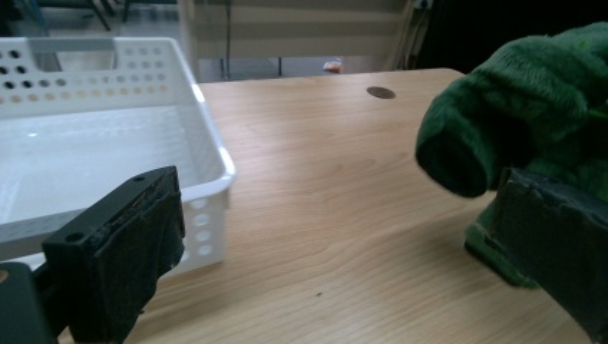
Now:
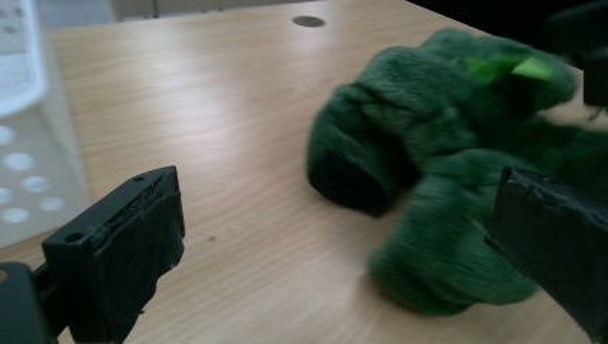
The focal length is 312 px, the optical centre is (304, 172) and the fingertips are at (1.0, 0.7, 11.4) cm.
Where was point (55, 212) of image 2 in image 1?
[204, 256]
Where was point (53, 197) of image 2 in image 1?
[208, 244]
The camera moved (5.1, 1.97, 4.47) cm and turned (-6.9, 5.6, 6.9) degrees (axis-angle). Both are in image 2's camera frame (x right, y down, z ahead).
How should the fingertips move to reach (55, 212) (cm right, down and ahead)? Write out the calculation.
Same point in image 1: (204, 256)
Lens distortion: small
Corrected for the turn = (204, 256) rotated by (6.9, -5.6, -6.9) degrees = (181, 232)
Disparity in x = 181 - 55 = 126 px
Pixels from centre = 181 - 304 = -123 px
Depth = (focal length × move right - pixels from centre × move ahead) / disparity = (312 × 5.1 - (-123) × 4.47) / 126 = (1591.2 - (-549.81)) / 126 = 2141.01 / 126 = 17.0 cm
Right of the camera = (x - centre x) × depth / focal length = (55 - 304) × 17.0 / 312 = -13.6 cm
Down from the camera = (y - centre y) × depth / focal length = (212 - 172) × 17.0 / 312 = 2.2 cm
Offset = (right, down, depth) - fingertips = (-13.6, 2.2, 17.0) - (1.0, 0.7, 11.4) = (-14.6, 1.5, 5.6) cm
Would closing now pinch that exact spot? no
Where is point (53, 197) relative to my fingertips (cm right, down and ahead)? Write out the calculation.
Same point in image 1: (208, 244)
Lens distortion: small
Corrected for the turn = (208, 244) rotated by (6.9, -5.6, -6.9) degrees = (184, 220)
Disparity in x = 184 - 53 = 131 px
Pixels from centre = 184 - 304 = -120 px
Depth = (focal length × move right - pixels from centre × move ahead) / disparity = (312 × 5.1 - (-120) × 4.47) / 131 = (1591.2 - (-536.4)) / 131 = 2127.6 / 131 = 16.2 cm
Right of the camera = (x - centre x) × depth / focal length = (53 - 304) × 16.2 / 312 = -13.0 cm
Down from the camera = (y - centre y) × depth / focal length = (197 - 172) × 16.2 / 312 = 1.3 cm
Offset = (right, down, depth) - fingertips = (-13.0, 1.3, 16.2) - (1.0, 0.7, 11.4) = (-14.0, 0.6, 4.8) cm
Would closing now pinch that exact spot? no
